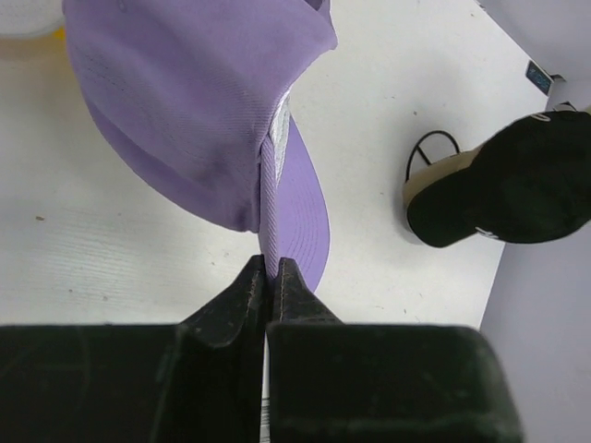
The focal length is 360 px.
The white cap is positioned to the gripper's left.
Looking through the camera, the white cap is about 0.257 meters away.
